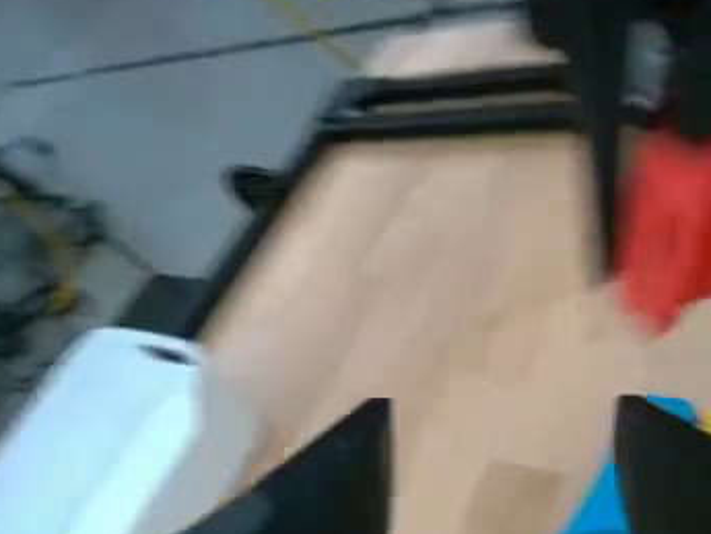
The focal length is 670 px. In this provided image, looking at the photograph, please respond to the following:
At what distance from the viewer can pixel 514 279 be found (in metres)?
0.458

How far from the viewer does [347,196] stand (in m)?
0.626

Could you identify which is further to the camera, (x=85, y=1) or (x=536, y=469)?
(x=85, y=1)

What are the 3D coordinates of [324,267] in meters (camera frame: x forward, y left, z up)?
(0.576, 0.024, -0.001)

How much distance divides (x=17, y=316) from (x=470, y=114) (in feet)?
8.038

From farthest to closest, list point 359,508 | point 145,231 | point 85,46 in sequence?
point 85,46 → point 145,231 → point 359,508

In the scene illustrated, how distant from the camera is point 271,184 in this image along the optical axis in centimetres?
65.9

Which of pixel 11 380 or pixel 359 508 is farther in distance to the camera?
pixel 11 380

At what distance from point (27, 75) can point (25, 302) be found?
9.168ft

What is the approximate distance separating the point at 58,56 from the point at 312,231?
482.2 cm

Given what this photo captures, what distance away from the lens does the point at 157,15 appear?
4425 mm

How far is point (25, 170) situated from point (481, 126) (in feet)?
10.901

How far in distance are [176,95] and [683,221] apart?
11.593 feet

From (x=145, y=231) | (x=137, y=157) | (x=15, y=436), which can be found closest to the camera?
(x=15, y=436)

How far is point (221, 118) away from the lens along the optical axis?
3027 millimetres

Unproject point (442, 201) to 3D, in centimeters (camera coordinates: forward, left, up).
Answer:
(55.3, -7.3, 5.4)

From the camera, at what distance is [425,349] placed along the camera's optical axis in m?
0.457

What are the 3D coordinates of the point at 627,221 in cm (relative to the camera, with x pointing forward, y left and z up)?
(13.4, -5.7, 1.0)

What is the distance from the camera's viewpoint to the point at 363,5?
311.4 cm

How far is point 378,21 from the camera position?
292.0cm

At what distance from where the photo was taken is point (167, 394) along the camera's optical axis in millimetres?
544

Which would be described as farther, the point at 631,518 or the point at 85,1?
the point at 85,1

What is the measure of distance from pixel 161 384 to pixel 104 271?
2239 mm
